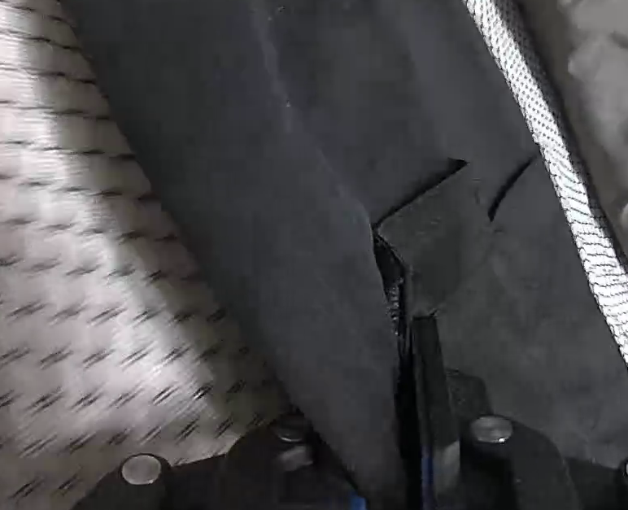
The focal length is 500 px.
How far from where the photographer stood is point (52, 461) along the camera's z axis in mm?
93

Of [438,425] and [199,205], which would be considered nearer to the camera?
[438,425]

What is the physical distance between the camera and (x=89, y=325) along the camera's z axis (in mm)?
108

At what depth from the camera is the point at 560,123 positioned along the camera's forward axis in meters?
0.322

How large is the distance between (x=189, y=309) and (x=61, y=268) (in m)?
0.035

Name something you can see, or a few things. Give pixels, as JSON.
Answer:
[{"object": "black pants", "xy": [262, 39]}]

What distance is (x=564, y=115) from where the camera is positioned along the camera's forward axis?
1.088ft

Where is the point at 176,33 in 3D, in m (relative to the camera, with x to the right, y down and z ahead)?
(-0.034, -0.051, 0.108)

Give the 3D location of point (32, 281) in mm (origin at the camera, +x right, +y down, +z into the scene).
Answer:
(-64, 7, 101)

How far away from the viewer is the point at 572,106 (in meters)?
0.318

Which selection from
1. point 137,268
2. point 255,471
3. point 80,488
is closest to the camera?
point 255,471

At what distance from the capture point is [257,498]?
7.0 centimetres

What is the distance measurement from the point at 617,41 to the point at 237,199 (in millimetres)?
321

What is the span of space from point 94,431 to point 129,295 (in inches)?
1.33

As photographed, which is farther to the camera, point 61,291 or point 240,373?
point 240,373

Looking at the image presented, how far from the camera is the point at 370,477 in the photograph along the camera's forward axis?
88 millimetres

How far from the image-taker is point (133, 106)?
110 millimetres

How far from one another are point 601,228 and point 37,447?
0.369 meters
